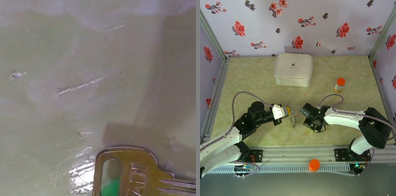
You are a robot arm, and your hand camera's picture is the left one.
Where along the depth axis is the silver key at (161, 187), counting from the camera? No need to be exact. 91 millimetres.
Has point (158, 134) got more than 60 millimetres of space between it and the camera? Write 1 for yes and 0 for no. 1
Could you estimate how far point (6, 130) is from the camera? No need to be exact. 102 millimetres.
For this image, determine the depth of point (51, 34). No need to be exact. 88 millimetres.
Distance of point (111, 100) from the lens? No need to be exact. 89 millimetres.
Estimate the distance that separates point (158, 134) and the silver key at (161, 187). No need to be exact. 18 millimetres.
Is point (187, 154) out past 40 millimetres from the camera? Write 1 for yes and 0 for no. 1
